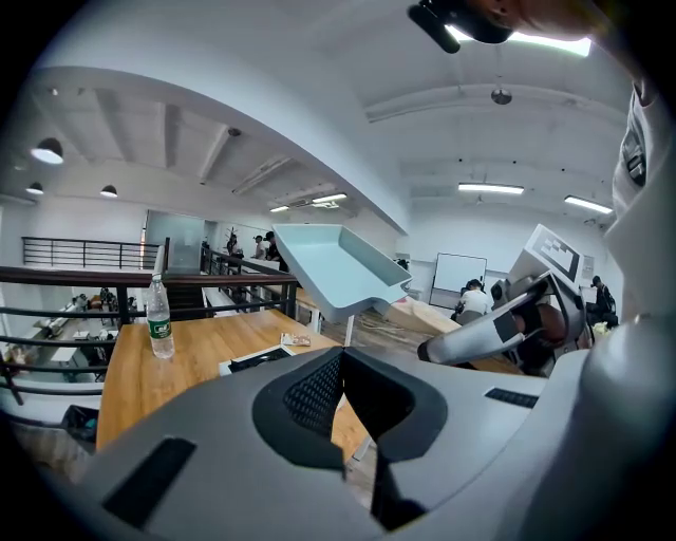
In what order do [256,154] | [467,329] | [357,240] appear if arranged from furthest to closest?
[256,154]
[357,240]
[467,329]

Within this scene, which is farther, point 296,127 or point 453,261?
point 453,261

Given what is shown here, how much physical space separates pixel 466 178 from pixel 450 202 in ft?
3.31

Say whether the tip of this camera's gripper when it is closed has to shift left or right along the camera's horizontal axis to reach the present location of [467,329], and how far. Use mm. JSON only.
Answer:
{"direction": "right", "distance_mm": 87}

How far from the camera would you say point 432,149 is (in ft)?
7.49

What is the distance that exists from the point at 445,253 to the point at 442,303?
1.27m

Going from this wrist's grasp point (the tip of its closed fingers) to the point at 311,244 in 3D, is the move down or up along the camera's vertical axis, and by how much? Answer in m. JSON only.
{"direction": "up", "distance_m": 0.102}

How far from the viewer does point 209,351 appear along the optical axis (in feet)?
1.72

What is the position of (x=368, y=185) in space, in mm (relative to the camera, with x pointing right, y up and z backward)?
(422, 1211, -2127)

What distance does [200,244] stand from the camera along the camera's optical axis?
4.88 metres

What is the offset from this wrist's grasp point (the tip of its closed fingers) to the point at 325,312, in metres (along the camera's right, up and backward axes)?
(-0.021, 0.011, -0.045)

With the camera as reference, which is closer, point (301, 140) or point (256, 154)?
point (301, 140)

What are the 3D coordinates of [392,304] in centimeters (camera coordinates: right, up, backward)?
(5.6, -3.7, -16.1)

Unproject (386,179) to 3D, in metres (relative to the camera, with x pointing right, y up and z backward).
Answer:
(0.861, 1.648, -2.624)

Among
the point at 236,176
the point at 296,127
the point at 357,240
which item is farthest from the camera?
the point at 236,176

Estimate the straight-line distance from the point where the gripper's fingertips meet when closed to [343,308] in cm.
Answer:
4.2

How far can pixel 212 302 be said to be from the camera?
2.97 metres

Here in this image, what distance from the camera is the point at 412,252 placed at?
4.04m

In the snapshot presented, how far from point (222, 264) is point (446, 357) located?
4324mm

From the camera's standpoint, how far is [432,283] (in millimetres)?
3730

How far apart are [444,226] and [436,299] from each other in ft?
6.15

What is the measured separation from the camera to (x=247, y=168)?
3.83 meters

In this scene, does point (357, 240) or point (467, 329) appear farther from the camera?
point (357, 240)

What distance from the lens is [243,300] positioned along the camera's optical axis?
240.8 centimetres

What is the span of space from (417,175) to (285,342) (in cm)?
383.1

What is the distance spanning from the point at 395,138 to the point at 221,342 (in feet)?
11.44

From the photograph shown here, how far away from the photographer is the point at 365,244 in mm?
304
